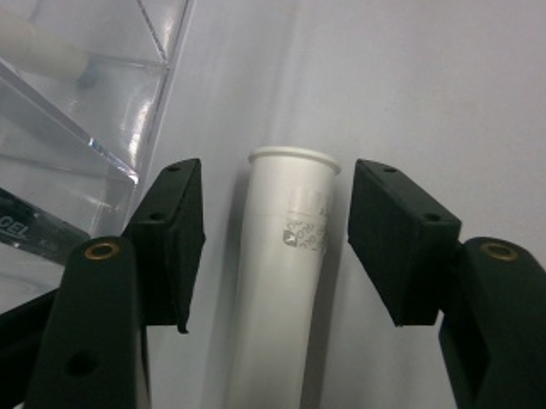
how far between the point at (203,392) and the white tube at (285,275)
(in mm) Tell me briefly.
My estimate is 48 millimetres.

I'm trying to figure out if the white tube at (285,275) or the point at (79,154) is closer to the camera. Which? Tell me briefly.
Going with the white tube at (285,275).

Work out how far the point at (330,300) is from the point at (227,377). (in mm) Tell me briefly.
Just about 39 millimetres.

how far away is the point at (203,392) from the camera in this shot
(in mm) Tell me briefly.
109 millimetres, roughly.

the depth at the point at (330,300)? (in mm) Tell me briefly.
Close to 114 millimetres.

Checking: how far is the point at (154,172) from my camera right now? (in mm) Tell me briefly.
Roughly 123 millimetres from the viewpoint.

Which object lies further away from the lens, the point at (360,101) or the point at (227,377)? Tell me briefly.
The point at (360,101), I'd say.

